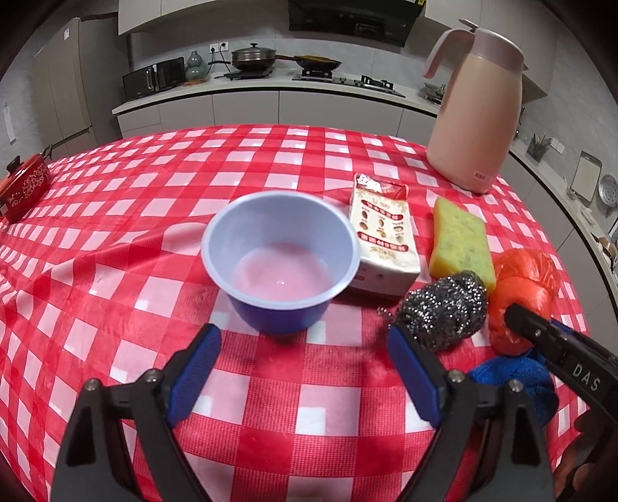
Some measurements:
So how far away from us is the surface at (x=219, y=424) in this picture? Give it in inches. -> 4.0 inches
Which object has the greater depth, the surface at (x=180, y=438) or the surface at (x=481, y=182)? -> the surface at (x=481, y=182)
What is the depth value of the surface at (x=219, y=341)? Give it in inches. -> 4.3 inches
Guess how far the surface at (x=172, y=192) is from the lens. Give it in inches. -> 9.0 inches
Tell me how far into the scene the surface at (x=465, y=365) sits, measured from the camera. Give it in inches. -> 4.9 inches
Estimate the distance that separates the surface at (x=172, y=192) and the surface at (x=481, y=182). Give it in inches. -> 16.3 inches
